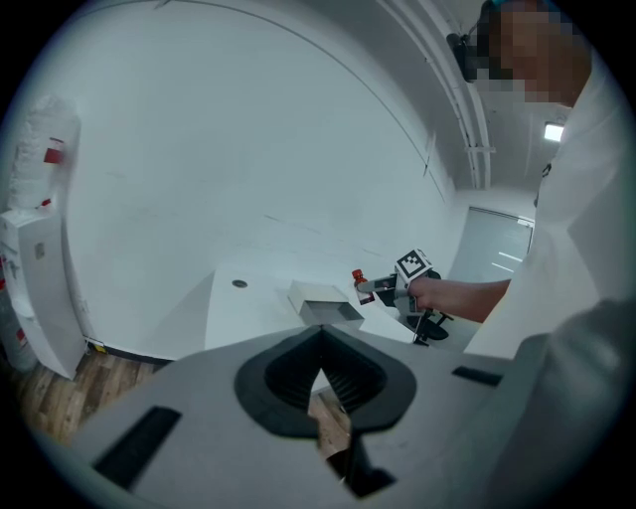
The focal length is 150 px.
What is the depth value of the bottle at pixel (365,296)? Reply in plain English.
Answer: The bottle at pixel (365,296) has a depth from the camera of 39.9 cm.
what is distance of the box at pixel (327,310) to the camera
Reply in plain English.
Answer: In camera coordinates, the box at pixel (327,310) has a depth of 60.3 cm.
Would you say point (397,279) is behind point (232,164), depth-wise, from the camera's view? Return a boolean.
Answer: false
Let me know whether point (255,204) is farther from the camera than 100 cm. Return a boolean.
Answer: false
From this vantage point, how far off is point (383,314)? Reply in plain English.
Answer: The estimated depth of point (383,314) from the camera is 73.4 cm.
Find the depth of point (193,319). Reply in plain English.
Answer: In camera coordinates, point (193,319) has a depth of 54.2 cm.
